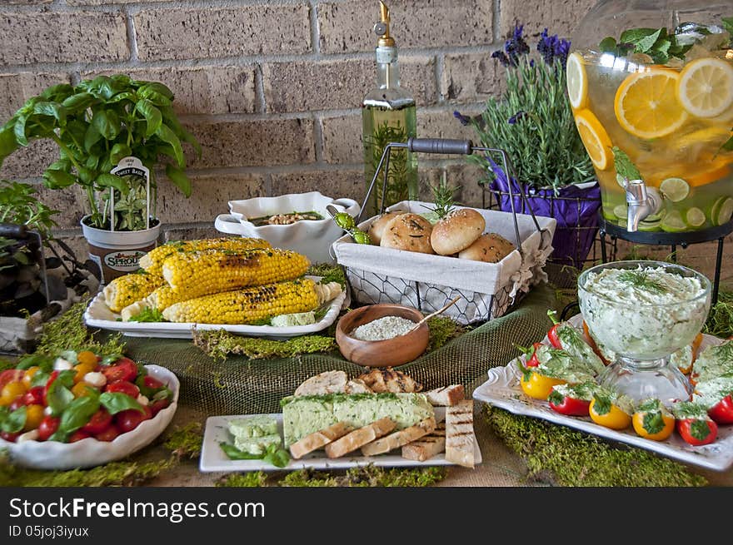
Q: the grilled corn cob at (246,304) how wide
Give it in cm. Tell me briefly.
A: Close to 5 centimetres.
Q: Give me the range from the camera to the gray brick at (222,32). Give it in cm. Answer in a sentence.
A: I'd say 192 centimetres.
Q: Tell me how long the white scalloped bowl at (291,233) is, end to end. Give it in cm. Tell me briefly.
A: 22 centimetres.
Q: The white rectangular plate at (309,459) or the white scalloped bowl at (291,233): which one is nearer the camera? Tell me briefly.
A: The white rectangular plate, by the look of it.
Q: What's the depth to the herb butter block at (351,411) in cm? Answer in a sentence.
A: It's about 137 centimetres away.
